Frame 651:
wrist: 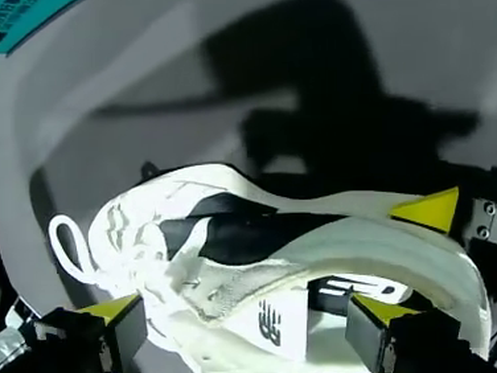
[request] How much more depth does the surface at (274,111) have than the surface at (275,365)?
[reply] approx. 67 mm
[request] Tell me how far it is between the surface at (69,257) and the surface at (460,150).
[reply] approx. 466 mm
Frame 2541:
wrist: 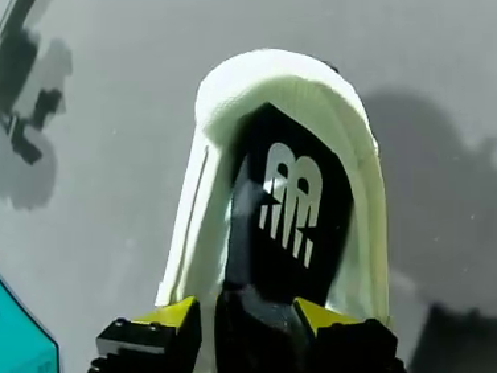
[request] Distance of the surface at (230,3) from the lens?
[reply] approx. 189 mm
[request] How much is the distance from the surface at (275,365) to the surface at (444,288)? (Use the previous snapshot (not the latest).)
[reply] approx. 88 mm
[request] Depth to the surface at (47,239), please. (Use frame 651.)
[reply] approx. 370 mm
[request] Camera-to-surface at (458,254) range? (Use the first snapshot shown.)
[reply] approx. 99 mm
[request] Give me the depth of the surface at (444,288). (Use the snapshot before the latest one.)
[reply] approx. 86 mm
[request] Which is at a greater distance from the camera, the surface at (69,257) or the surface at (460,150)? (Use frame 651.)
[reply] the surface at (69,257)
